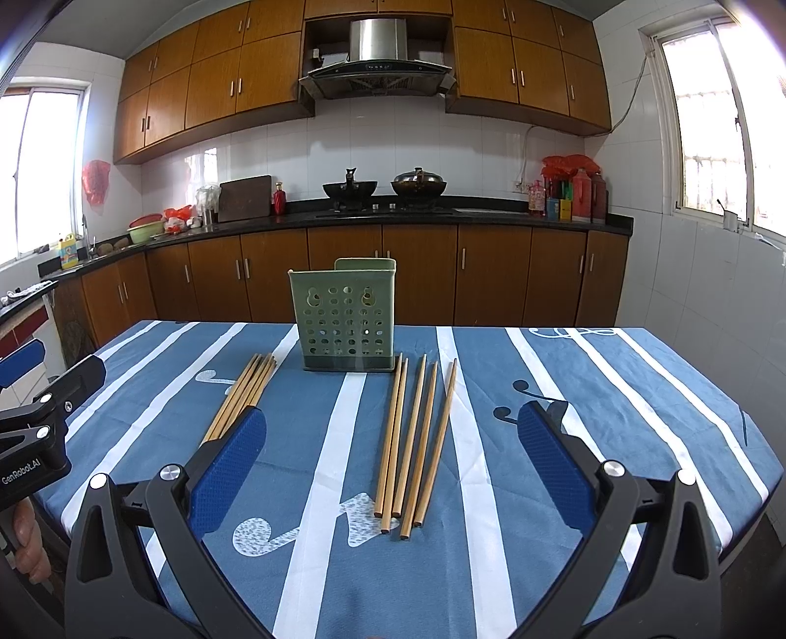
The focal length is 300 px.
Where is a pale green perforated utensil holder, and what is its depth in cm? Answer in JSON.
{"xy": [342, 307], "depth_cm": 37.2}
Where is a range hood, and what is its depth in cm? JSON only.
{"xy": [378, 67], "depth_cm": 120.9}
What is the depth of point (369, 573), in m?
0.157
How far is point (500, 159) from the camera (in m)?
1.793
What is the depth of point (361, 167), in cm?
181.9
